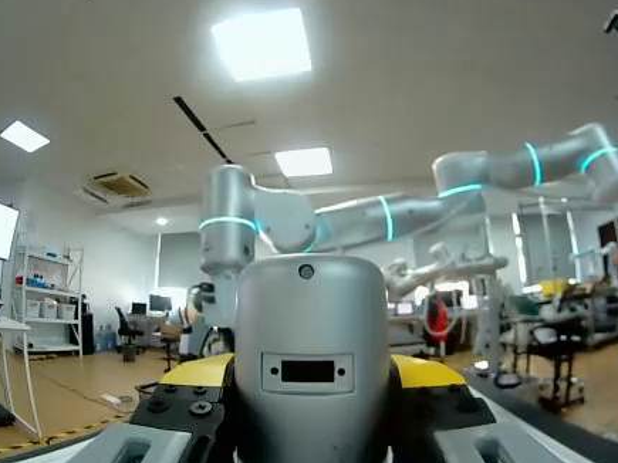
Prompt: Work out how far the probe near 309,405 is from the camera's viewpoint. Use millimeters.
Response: Looks like 72 millimeters.

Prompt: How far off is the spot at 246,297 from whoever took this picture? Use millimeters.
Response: That's 88 millimeters.

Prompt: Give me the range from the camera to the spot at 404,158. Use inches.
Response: That's 135.7 inches.

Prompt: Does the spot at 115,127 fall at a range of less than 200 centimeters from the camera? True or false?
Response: False.

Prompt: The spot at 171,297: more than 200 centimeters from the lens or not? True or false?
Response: True.

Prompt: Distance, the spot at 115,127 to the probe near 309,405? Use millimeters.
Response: Looks like 3292 millimeters.

